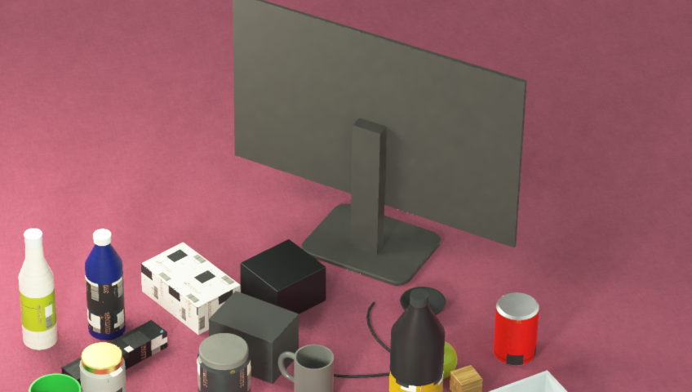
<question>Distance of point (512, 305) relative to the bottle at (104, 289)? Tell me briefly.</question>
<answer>Estimated: 0.70 meters.</answer>
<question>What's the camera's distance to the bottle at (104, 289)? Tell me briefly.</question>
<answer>The camera is 4.61 meters from the bottle at (104, 289).</answer>
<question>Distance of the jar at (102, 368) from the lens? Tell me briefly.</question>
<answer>I'd estimate 4.39 meters.</answer>
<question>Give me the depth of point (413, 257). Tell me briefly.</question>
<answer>Close to 4.86 meters.</answer>
